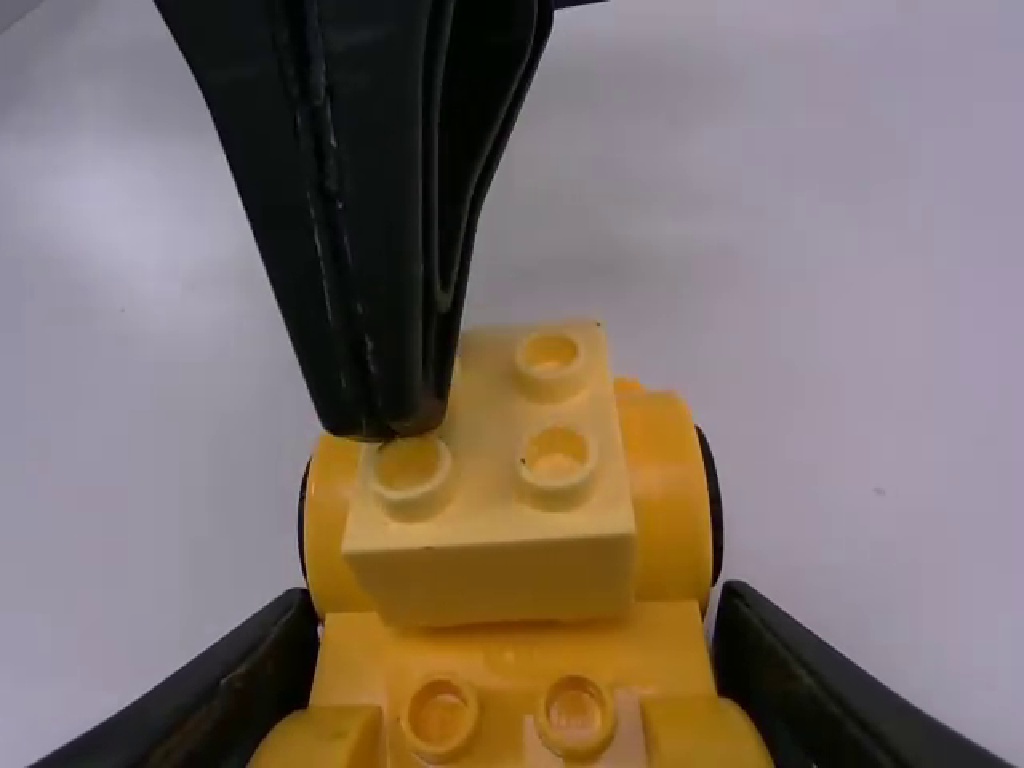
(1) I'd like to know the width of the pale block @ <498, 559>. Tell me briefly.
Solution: Maybe 3.3 centimeters.
